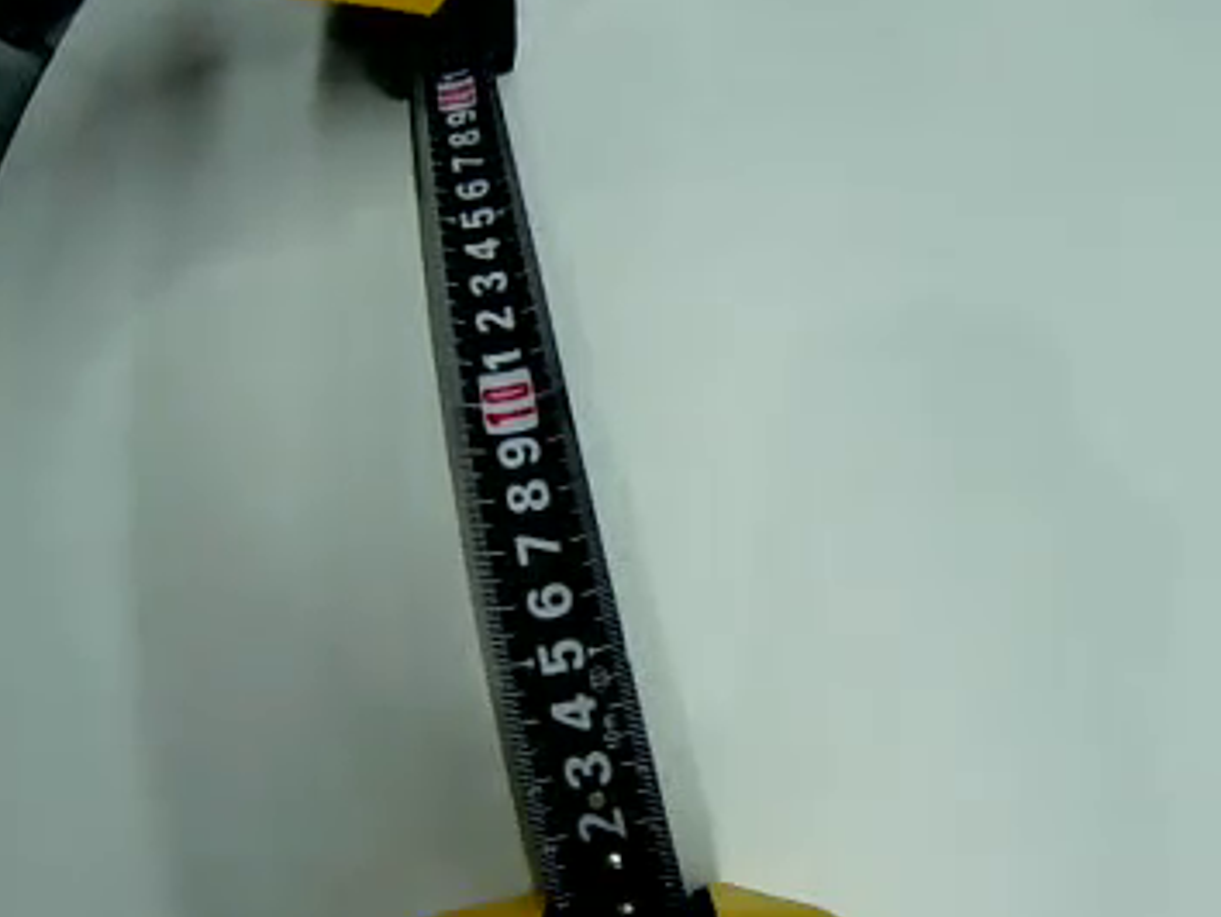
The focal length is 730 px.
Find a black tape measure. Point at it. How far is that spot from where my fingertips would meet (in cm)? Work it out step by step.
Where the fingertips would meet: pixel (657, 883), depth ≈ 12.5 cm
Black tape measure: pixel (560, 670), depth ≈ 11.5 cm
Forward = object depth - fingertip depth = 11.5 - 12.5 = -1.0 cm
Right of the fingertips ≈ -1.6 cm
Down from the fingertips ≈ -4.3 cm
Distance = √(forward² + right² + down²) = √((-1.0)² + (-1.6)² + (-4.3)²) = 4.7 cm
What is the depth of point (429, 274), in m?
0.14
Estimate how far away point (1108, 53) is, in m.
0.18
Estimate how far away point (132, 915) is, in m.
0.12
